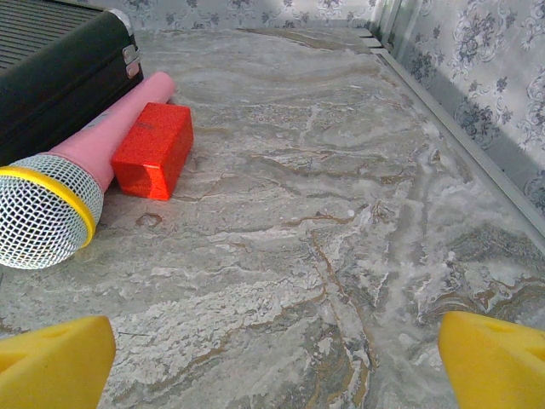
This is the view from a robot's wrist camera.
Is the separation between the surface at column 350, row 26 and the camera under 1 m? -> yes
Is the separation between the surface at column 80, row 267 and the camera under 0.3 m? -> yes
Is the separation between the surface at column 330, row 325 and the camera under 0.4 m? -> yes
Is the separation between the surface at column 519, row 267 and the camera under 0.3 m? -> yes
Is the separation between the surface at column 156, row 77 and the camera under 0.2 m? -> no
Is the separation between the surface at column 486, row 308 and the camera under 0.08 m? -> no
